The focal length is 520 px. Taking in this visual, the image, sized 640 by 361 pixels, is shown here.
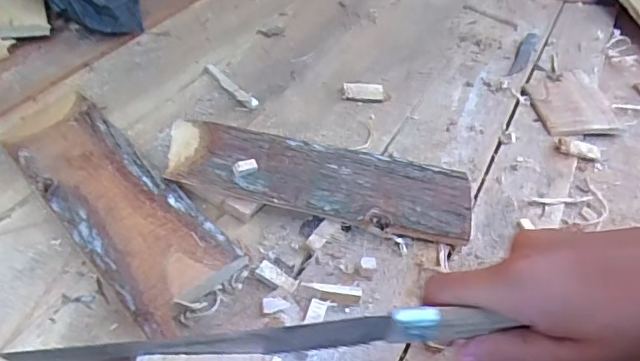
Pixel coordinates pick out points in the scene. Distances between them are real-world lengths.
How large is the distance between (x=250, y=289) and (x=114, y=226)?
0.108 m

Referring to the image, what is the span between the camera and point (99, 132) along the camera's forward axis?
17.42 inches

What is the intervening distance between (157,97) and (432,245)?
1.004 feet

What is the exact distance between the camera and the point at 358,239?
408 mm

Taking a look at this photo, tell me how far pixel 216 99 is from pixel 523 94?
1.076ft

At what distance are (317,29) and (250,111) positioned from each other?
19.8cm

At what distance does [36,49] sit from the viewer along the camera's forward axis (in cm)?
53.5

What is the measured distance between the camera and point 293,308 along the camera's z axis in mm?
349

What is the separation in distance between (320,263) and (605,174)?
0.296 meters

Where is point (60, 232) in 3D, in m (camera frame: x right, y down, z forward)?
(-0.195, 0.039, 0.389)

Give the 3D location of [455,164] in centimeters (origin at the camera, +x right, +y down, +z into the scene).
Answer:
(12.5, -1.4, 47.7)

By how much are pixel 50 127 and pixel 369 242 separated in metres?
0.290

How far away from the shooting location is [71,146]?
425 mm

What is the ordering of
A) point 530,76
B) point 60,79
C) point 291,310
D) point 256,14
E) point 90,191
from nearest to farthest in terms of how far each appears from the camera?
point 291,310
point 90,191
point 60,79
point 530,76
point 256,14

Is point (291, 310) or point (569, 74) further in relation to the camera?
point (569, 74)

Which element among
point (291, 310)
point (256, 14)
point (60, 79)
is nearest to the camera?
point (291, 310)

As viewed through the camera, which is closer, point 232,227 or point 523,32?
point 232,227

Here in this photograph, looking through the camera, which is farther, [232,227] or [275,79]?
[275,79]

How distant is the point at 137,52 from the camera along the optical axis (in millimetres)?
565

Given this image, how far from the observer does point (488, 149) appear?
49.4 centimetres

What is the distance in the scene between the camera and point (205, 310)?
355 mm

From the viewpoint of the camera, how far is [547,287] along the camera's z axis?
21.8 centimetres

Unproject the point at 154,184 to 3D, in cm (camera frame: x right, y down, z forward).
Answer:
(-13.0, 0.3, 40.5)
